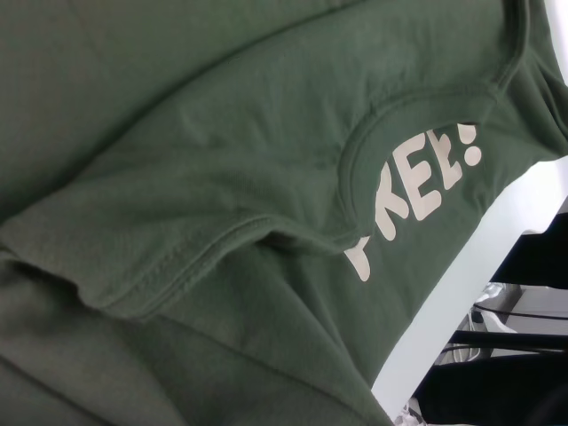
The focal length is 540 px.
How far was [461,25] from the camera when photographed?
397 millimetres

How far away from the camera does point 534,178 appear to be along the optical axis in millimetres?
493

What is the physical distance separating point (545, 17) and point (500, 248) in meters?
0.27

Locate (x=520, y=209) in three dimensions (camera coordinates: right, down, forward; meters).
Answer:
(0.208, -0.006, 0.469)

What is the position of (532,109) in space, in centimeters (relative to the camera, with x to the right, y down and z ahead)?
(21.7, -9.1, 46.6)

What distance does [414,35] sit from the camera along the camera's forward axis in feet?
1.15

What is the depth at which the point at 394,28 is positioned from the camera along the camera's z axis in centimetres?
33.3

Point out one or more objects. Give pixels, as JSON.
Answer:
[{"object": "navy green shirt", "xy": [203, 177]}]

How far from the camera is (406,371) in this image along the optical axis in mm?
315

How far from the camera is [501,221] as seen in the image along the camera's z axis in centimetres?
43.9

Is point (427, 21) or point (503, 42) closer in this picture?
point (427, 21)

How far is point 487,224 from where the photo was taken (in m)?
0.41

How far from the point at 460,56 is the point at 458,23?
24 millimetres

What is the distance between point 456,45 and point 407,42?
6.4cm

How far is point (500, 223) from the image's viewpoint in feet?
1.43

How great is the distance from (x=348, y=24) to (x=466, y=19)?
15.0cm
